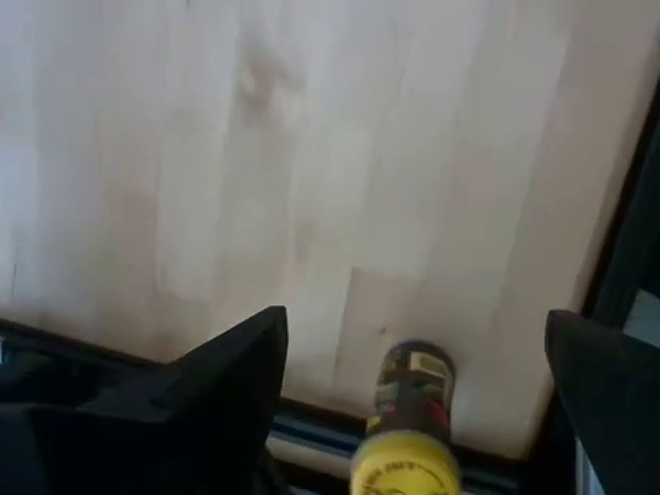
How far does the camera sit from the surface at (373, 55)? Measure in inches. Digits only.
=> 10.2
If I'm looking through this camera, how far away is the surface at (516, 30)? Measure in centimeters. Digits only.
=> 24.0
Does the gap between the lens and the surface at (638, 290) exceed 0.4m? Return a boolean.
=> false
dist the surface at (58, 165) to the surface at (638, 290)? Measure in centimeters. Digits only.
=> 39.1
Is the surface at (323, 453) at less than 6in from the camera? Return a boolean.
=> false
